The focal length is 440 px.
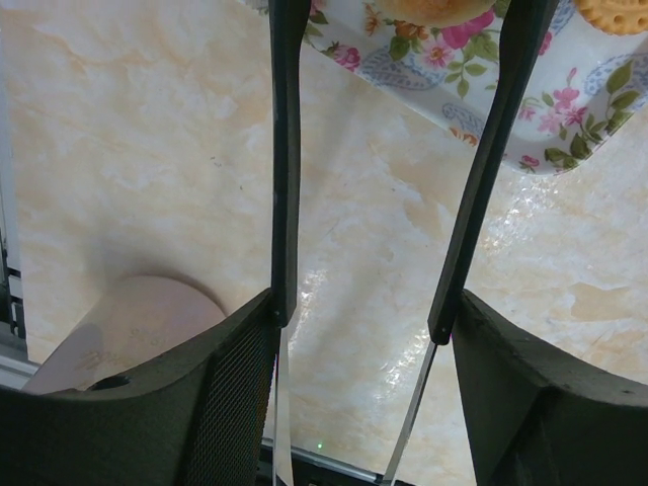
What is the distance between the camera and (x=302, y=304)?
10.69 inches

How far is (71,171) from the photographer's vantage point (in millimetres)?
244

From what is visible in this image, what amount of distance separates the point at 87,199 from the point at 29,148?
0.036 m

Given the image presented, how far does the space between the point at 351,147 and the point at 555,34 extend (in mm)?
95

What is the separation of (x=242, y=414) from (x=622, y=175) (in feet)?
0.626

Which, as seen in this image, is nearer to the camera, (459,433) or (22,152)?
(22,152)

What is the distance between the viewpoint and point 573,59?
162mm

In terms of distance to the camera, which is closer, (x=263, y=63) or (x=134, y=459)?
(x=134, y=459)

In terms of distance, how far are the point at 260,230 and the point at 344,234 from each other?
0.152ft

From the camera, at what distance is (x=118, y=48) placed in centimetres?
19.9

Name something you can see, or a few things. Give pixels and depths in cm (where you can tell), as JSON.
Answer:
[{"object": "pale cup", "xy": [132, 324], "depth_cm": 23.9}, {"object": "tarts", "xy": [633, 11]}]

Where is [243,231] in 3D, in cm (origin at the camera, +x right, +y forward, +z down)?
(-4.4, 24.6, -0.6)

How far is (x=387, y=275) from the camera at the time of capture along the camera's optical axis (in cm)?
24.7

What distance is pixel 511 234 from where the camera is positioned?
0.217m

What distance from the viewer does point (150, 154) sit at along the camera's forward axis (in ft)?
0.749

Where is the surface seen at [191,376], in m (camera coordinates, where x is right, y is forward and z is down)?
(-0.023, 0.080, 0.024)

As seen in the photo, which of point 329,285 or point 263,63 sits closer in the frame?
point 263,63

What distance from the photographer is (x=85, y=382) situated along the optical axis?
208 mm
